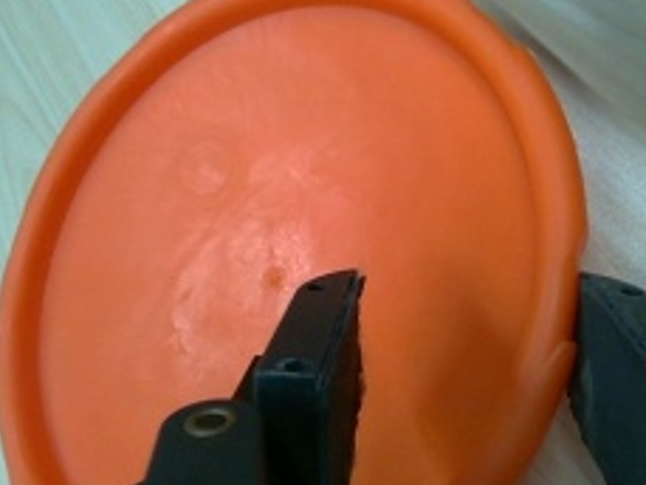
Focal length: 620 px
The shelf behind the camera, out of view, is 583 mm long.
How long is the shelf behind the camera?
583 mm
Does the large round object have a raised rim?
Yes, it does.
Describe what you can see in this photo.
A round orange object with a raised rim fills most of the view, resting on a pale surface that looks like wood. Two black gripper fingers reach in from the bottom and the right, with one in front of the orange object and the other by its right edge.
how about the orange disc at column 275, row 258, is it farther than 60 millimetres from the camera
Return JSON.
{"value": true}
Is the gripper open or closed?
It's open.
